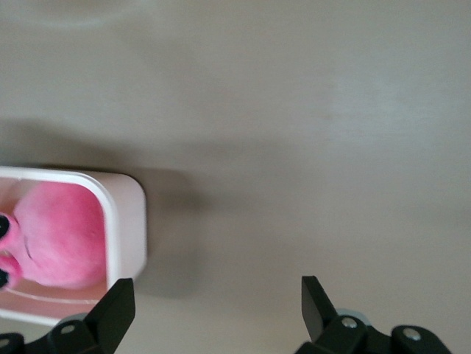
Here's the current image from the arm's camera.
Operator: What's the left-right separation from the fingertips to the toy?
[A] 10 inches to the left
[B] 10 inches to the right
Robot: A
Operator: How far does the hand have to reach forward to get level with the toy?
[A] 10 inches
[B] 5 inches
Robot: A
